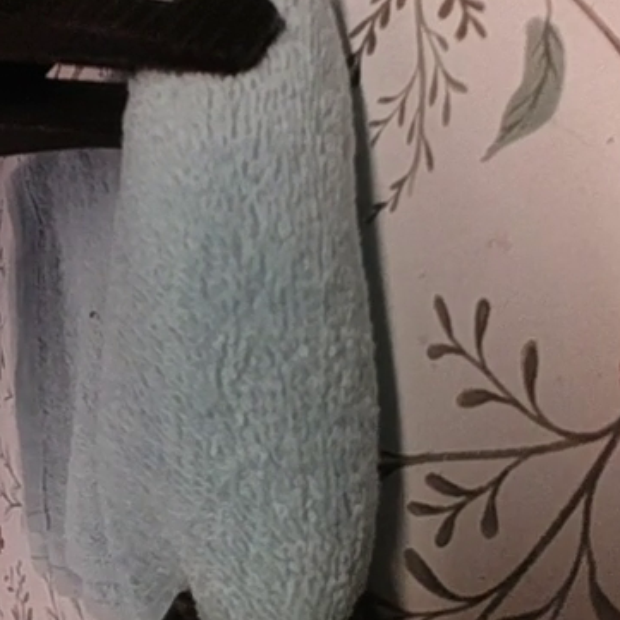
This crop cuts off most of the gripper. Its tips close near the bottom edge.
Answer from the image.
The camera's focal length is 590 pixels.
required lateral move for the towel at 196,380:
Left
distance from camera to the towel at 196,380:
92 millimetres
the towel at 196,380 above/below tool axis (wrist cam):
39 millimetres up
